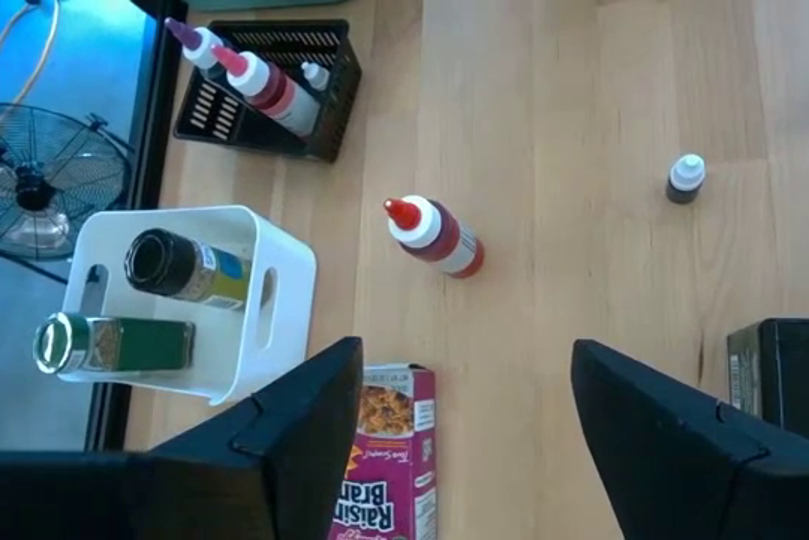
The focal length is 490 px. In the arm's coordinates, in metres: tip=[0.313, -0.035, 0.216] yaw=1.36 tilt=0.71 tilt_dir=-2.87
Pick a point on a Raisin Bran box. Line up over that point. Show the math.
Raisin Bran box: at (385, 449)
Going straight down, the gripper lands at: (565, 390)
Gap right in the image ~ -0.110 m
Gap up in the image ~ -0.037 m
Image right, in the arm's axes = (cos(yaw), sin(yaw)) = (cos(1.36), sin(1.36)) = (0.209, 0.978)
Image up, in the arm's axes = (-sin(yaw), cos(yaw)) = (-0.978, 0.209)
Move = gap right * image right + gap up * image up = -0.110 * (0.209, 0.978) + (-0.037) * (-0.978, 0.209) = (0.013, -0.115) m
Target = tip + move = (0.313, -0.035) + (0.013, -0.115) = (0.326, -0.150) m
Length of the move = sqrt(0.013**2 + (-0.115)**2) = 0.116 m
Lined up already (within 0.02 m)? 0.116 >= 0.02, so no
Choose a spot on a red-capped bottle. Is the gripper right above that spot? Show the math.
Red-capped bottle: at (439, 239)
Going straight down, the gripper lands at: (565, 390)
Gap right in the image ~ -0.056 m
Gap up in the image ~ 0.082 m
Image right, in the arm's axes = (cos(yaw), sin(yaw)) = (cos(1.36), sin(1.36)) = (0.209, 0.978)
Image up, in the arm's axes = (-sin(yaw), cos(yaw)) = (-0.978, 0.209)
Move = gap right * image right + gap up * image up = -0.056 * (0.209, 0.978) + 0.082 * (-0.978, 0.209) = (-0.092, -0.038) m
Target = tip + move = (0.313, -0.035) + (-0.092, -0.038) = (0.221, -0.073) m
Length of the move = sqrt((-0.092)**2 + (-0.038)**2) = 0.100 m
Lined up (within 0.02 m)? 0.100 >= 0.02, so no
